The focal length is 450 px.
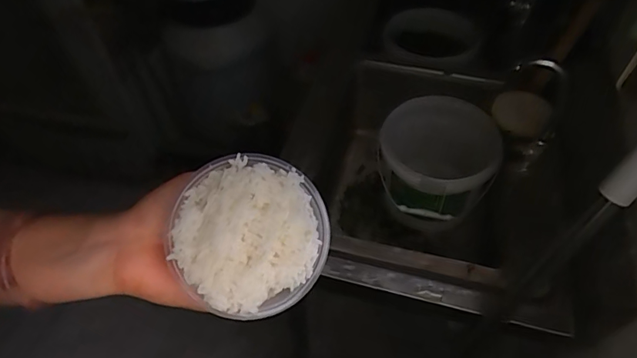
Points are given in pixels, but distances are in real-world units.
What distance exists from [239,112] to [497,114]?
0.909 m

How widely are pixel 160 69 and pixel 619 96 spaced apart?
127.5 centimetres

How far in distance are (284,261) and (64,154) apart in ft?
5.881

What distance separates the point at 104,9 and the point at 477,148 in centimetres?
112.5

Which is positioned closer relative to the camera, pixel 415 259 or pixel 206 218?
pixel 206 218

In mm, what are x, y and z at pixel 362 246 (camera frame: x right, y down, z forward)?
(65, 100, 669)

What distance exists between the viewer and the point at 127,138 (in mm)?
1679

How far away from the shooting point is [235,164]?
12.57 inches

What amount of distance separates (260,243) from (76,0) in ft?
4.295

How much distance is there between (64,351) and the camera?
1.384 meters

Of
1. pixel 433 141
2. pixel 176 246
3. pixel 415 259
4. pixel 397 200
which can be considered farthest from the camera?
pixel 433 141

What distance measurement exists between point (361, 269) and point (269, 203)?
0.357m

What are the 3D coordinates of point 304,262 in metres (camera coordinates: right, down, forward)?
(-0.009, 0.058, 0.313)

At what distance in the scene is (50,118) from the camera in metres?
1.715

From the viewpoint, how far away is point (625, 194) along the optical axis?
0.412 meters

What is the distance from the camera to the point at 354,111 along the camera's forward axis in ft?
4.658

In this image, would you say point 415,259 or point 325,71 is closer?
point 415,259

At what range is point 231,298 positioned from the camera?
29.3 centimetres

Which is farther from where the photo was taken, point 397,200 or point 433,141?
point 433,141

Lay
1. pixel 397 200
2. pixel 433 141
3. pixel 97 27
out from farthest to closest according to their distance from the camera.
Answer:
pixel 97 27 > pixel 433 141 > pixel 397 200

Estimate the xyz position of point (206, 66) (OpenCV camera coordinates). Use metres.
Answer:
(-0.373, -0.377, 1.510)

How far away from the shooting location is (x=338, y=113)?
147.5cm

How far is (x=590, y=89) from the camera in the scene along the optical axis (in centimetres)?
64.0
